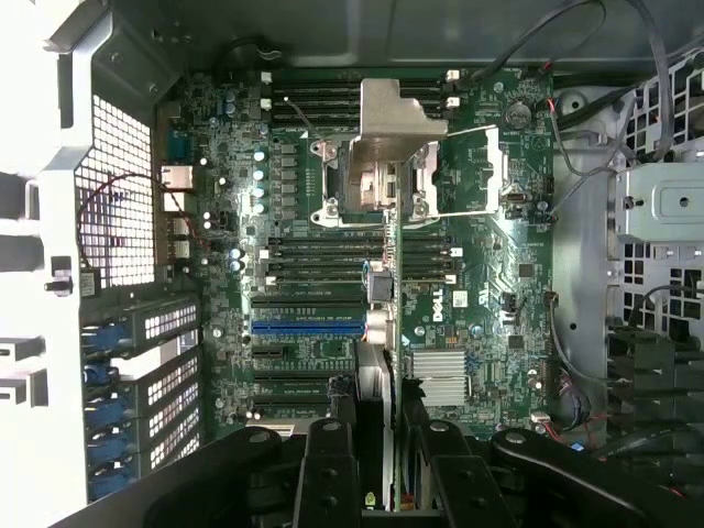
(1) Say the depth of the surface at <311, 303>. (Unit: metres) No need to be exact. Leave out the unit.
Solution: 0.35
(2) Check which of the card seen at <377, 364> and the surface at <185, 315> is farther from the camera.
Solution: surface at <185, 315>
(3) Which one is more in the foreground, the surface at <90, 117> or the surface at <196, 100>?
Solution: surface at <90, 117>
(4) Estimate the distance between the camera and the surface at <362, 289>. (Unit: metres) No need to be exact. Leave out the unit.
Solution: 0.35
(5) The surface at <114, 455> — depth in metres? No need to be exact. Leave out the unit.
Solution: 0.24
